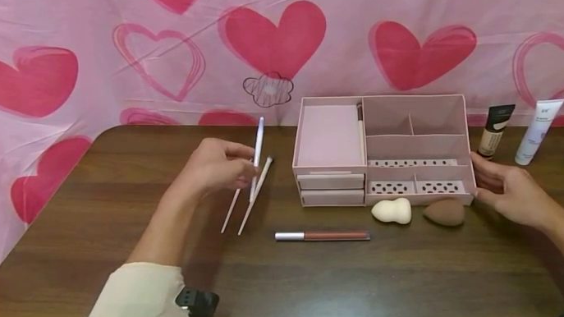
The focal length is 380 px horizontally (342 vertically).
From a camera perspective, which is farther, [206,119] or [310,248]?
[206,119]

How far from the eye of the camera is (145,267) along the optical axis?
38.7 cm

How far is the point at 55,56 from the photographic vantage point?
1.953 ft

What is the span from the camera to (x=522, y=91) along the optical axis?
22.10 inches

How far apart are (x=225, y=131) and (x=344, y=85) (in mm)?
287

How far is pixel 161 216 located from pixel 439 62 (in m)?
0.439

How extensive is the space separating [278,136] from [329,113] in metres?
0.140

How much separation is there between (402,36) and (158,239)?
416mm

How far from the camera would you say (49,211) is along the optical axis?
0.666 metres

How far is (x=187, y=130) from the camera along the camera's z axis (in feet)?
2.550

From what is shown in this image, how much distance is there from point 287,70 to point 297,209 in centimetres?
24.6

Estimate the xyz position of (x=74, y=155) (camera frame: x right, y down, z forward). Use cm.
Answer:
(-36.7, -0.8, 74.8)

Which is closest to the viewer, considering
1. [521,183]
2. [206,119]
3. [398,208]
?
[521,183]

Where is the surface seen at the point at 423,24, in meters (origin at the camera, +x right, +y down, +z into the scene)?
(0.194, -0.204, 0.486)

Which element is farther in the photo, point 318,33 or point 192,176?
point 318,33

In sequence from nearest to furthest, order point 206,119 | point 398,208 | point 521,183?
point 521,183
point 398,208
point 206,119

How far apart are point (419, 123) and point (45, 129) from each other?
1.990ft

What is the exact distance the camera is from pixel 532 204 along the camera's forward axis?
0.428 m

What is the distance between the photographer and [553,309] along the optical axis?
0.433 meters

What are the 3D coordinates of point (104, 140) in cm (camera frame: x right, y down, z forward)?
(-32.9, -4.1, 77.3)

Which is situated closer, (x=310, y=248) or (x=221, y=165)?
(x=221, y=165)

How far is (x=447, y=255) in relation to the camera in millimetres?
502

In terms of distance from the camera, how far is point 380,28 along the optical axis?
512 mm
